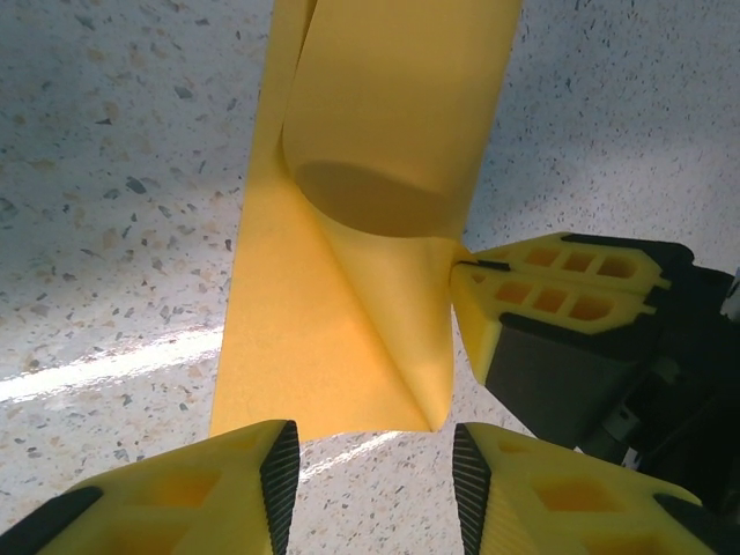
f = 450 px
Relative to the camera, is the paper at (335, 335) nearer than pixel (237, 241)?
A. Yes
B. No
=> B
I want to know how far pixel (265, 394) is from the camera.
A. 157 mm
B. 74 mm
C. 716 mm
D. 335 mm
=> A
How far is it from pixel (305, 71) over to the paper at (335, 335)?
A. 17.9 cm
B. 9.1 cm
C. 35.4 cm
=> B
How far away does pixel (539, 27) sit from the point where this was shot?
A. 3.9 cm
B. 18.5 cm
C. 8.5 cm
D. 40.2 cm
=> B
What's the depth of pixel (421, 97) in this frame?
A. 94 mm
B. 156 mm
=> B
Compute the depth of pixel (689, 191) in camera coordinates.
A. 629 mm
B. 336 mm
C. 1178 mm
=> B
